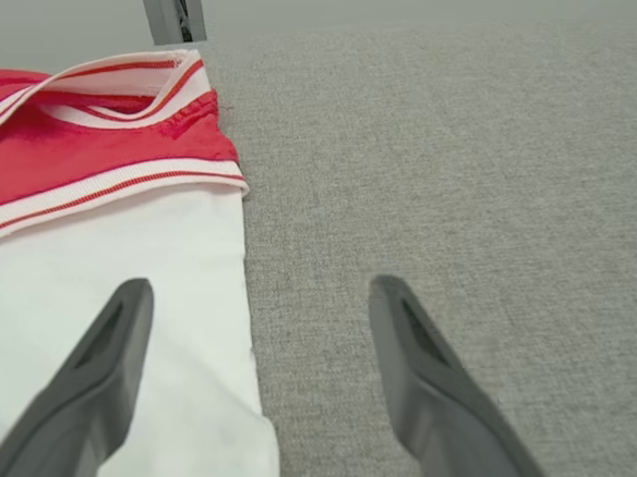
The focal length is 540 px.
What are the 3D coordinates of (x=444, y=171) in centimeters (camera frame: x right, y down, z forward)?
(4.9, -2.7, 22.0)

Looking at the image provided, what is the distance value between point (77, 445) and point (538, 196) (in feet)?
0.61

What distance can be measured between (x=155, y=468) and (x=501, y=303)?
0.364 feet

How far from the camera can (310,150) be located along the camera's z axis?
0.763ft

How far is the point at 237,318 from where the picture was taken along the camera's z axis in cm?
16.2

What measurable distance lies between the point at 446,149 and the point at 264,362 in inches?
5.02

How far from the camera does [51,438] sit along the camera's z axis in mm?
65

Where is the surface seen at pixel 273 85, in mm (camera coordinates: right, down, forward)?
(-25, -83, 288)

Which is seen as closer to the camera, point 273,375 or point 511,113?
point 273,375

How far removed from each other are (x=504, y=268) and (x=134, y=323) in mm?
131

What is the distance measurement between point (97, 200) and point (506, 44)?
0.835 ft

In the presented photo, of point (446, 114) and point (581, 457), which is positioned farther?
point (446, 114)

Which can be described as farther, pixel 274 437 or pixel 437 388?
pixel 274 437

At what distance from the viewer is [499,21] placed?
361 mm

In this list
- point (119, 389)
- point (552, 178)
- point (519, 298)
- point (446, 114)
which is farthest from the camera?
point (446, 114)

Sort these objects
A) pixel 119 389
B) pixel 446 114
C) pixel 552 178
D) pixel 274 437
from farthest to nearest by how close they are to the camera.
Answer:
pixel 446 114
pixel 552 178
pixel 274 437
pixel 119 389

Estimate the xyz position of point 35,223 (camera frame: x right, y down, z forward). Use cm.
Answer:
(-9.9, -0.5, 17.6)

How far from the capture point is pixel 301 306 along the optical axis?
0.551 ft

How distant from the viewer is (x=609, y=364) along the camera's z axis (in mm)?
156

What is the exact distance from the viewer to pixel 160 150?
211mm

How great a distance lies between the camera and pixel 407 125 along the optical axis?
9.76 inches

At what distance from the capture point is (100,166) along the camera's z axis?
0.659ft

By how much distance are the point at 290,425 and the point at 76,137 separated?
16.3 cm
